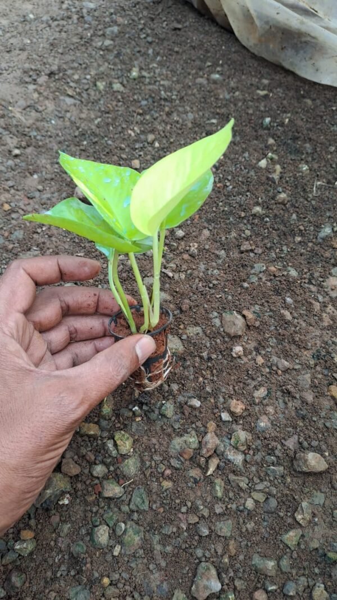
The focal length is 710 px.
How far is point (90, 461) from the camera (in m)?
0.501
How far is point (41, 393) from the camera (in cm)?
42.5
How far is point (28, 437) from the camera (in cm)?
42.3
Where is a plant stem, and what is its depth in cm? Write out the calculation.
Location: (155, 282)
Edges: (154, 326), (156, 231)
Apparent span = sqrt((156 - 154)^2 + (326 - 231)^2) = 95 px
Real span ≈ 6.1 cm
Depth = focal length * real span / apparent span = 710 * 6.1 / 95 = 45.6 cm
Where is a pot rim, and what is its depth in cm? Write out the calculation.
Location: (139, 310)
Edges: (108, 325), (173, 317)
Apparent span = sqrt((173 - 108)^2 + (325 - 317)^2) = 65 px
Real span ≈ 4.7 cm
Depth = focal length * real span / apparent span = 710 * 4.7 / 65 = 51.3 cm
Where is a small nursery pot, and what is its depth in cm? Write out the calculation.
Location: (156, 359)
Edges: (136, 305), (158, 384)
Apparent span = sqrt((158 - 136)^2 + (384 - 305)^2) = 82 px
Real span ≈ 5.8 cm
Depth = focal length * real span / apparent span = 710 * 5.8 / 82 = 50.2 cm
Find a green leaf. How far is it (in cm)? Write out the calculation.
Location: (83, 224)
Edges: (27, 215), (143, 251)
Apparent span = sqrt((143 - 27)^2 + (251 - 215)^2) = 121 px
Real span ≈ 7.3 cm
Depth = focal length * real span / apparent span = 710 * 7.3 / 121 = 42.8 cm
